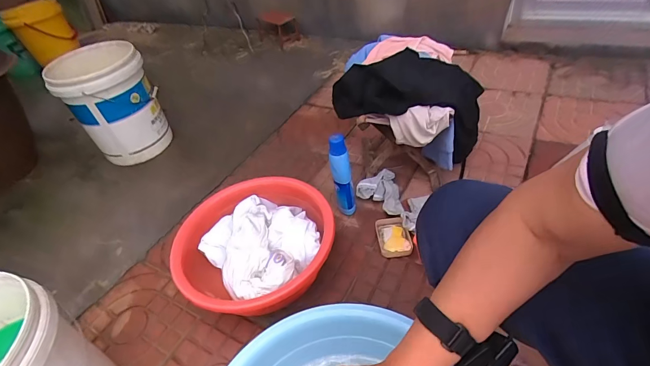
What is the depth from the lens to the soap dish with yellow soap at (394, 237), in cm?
92.1
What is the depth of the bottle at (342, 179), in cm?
95.3
